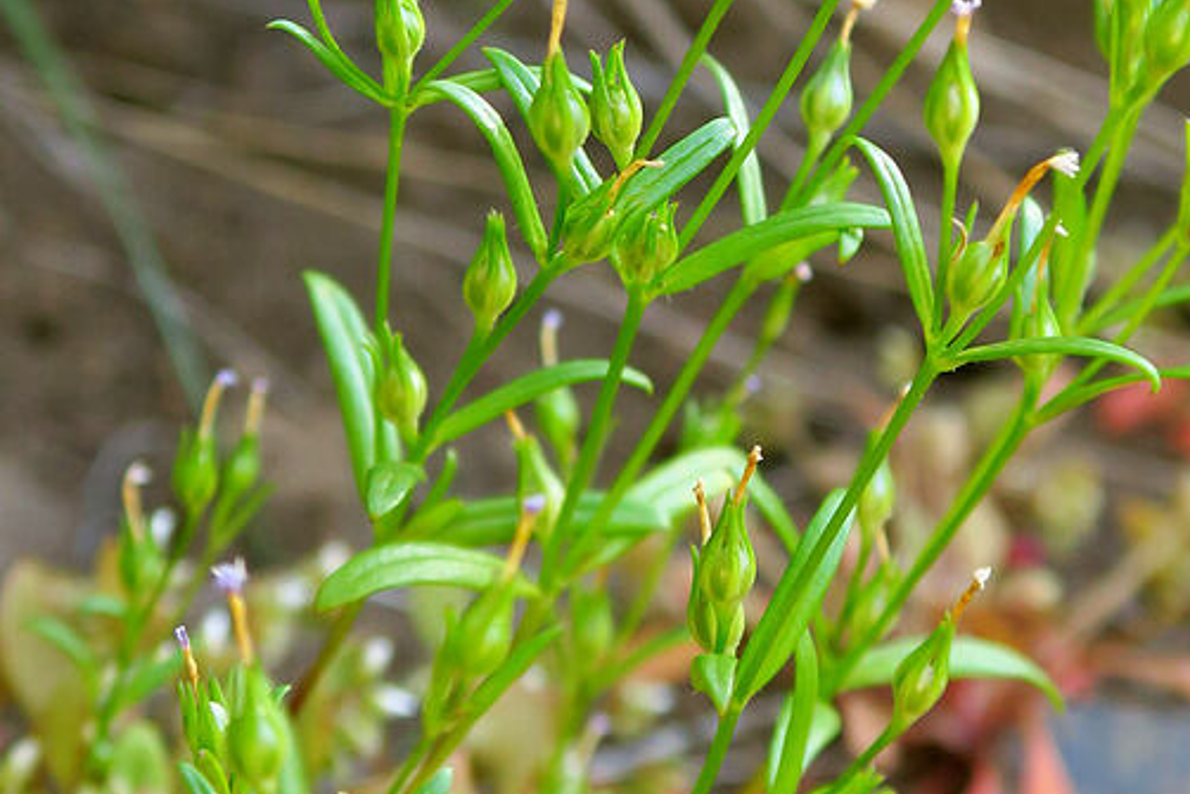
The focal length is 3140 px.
1. Any idea how far the green flower bud located at x=724, y=570 is from the spot at x=648, y=195?
Approx. 17 millimetres.
2. Quick one: depth of the green flower bud located at x=724, y=570?
Approx. 140 millimetres.
3. Could you estimate how far the thin green stem located at x=389, y=212 is from the camera?
Approx. 146 millimetres.
4. So how far away from us is the spot at x=648, y=195 in this picture?
Approx. 142 millimetres.
